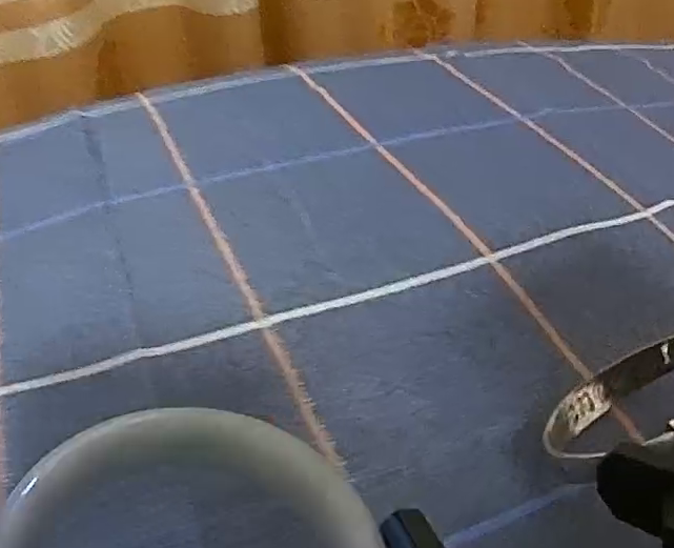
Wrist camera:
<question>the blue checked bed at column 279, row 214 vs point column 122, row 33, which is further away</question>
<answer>point column 122, row 33</answer>
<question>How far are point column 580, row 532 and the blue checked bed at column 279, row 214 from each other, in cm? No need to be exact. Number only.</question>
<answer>16</answer>
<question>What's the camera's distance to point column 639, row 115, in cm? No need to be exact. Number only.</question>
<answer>35</answer>
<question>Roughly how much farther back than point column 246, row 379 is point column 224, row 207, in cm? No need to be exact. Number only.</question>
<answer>7</answer>
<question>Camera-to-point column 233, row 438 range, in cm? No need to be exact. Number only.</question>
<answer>12</answer>
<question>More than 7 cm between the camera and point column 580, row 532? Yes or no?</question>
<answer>yes</answer>
